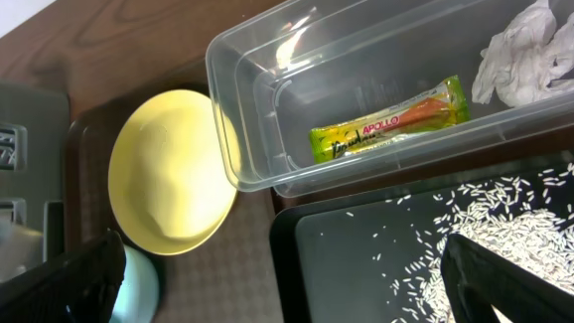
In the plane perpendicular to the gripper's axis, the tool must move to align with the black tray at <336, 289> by 51 mm right and 172 mm down.
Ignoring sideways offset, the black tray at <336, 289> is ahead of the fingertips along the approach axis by 139 mm.
